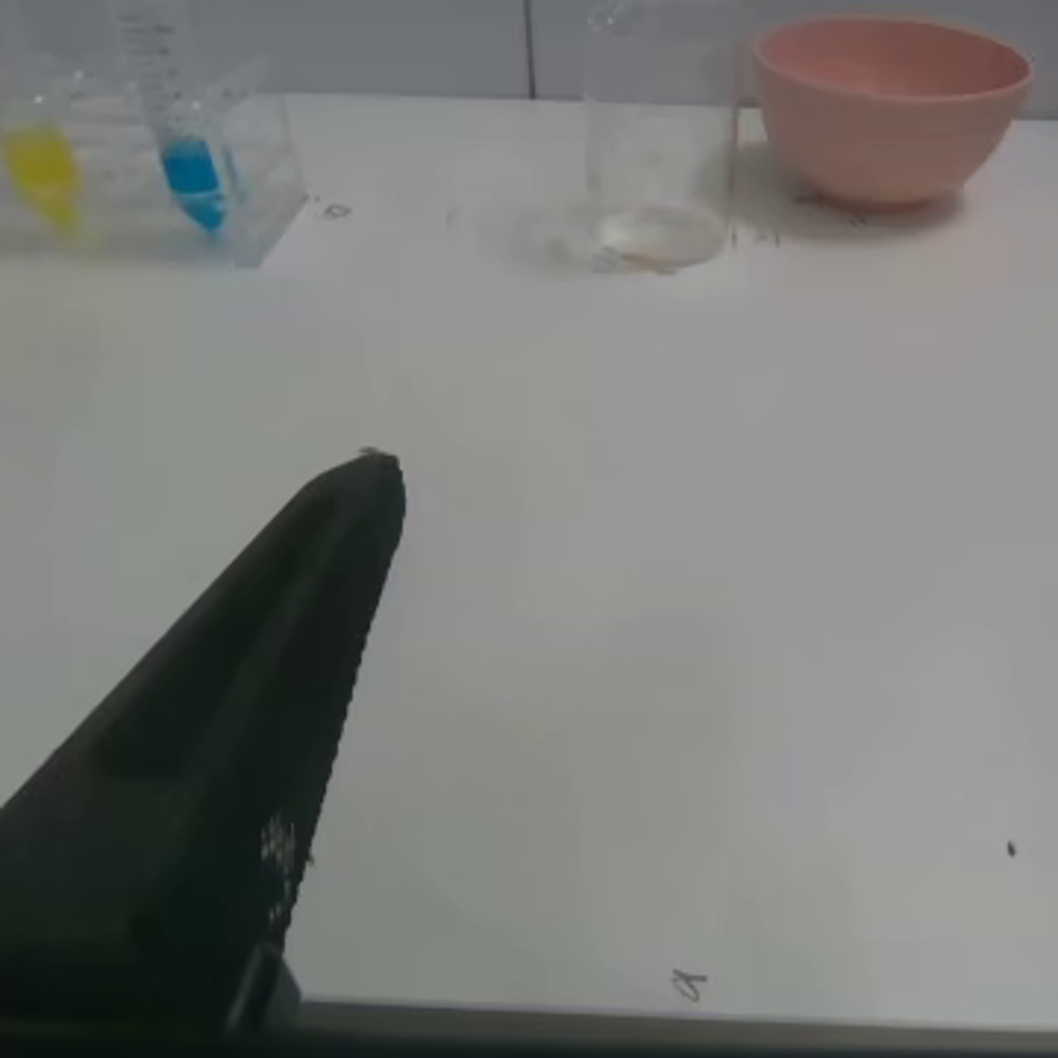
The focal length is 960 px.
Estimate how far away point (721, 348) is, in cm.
41.6
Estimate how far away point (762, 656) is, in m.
0.29
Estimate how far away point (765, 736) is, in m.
0.27
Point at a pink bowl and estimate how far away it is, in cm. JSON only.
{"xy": [889, 72], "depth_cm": 56.9}
